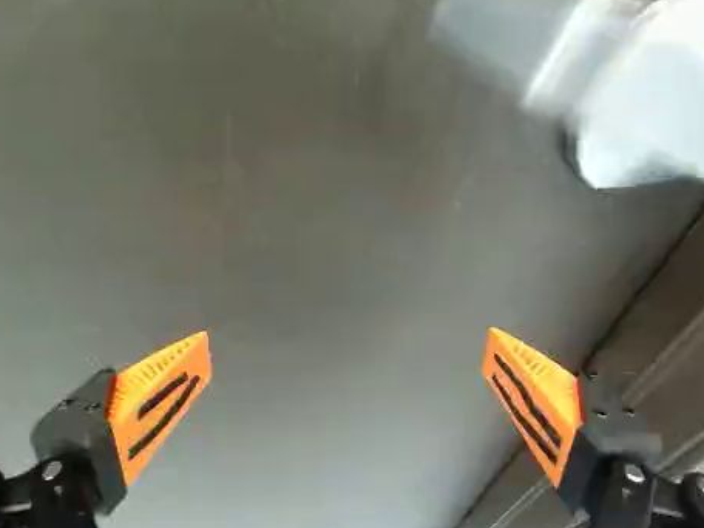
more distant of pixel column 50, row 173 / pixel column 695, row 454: Pixel column 695, row 454.
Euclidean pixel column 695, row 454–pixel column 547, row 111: 238mm.
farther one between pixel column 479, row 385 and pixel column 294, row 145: Pixel column 479, row 385.
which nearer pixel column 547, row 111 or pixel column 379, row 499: Pixel column 547, row 111.
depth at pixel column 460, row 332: 247mm.
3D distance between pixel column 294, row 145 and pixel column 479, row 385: 246mm.
